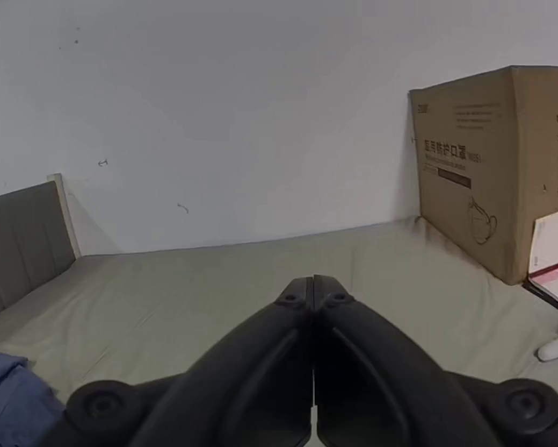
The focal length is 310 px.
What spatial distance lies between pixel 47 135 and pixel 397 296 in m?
1.501

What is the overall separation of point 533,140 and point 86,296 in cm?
127.4

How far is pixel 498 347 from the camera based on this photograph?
42.7 centimetres

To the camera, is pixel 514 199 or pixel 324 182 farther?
pixel 324 182

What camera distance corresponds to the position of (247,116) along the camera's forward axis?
3.462 feet

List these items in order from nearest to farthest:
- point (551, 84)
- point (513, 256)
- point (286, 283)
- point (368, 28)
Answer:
point (551, 84) < point (513, 256) < point (286, 283) < point (368, 28)

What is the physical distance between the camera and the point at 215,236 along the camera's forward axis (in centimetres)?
119.9

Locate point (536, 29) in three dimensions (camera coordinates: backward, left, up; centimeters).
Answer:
(-83.5, -117.3, 81.2)

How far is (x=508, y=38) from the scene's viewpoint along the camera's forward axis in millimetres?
871

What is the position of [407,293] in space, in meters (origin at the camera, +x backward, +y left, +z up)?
(-0.669, -0.294, -0.174)

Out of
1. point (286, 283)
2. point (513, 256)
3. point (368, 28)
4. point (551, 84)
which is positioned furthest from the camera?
point (368, 28)

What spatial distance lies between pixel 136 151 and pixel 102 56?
43.5 cm

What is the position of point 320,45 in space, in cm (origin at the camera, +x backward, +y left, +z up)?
(-96.3, -14.3, 63.9)

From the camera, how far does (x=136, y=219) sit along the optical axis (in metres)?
1.197

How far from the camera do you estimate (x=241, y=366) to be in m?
0.071

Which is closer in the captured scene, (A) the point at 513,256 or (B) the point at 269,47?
(A) the point at 513,256

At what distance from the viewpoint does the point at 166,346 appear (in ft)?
2.032

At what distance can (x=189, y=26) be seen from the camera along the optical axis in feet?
3.133

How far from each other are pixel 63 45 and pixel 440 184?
1648mm

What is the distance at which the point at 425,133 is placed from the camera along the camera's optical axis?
955 mm

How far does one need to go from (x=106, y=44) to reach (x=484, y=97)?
4.448 ft

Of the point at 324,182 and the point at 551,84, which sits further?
the point at 324,182

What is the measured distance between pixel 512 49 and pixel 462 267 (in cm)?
100.0
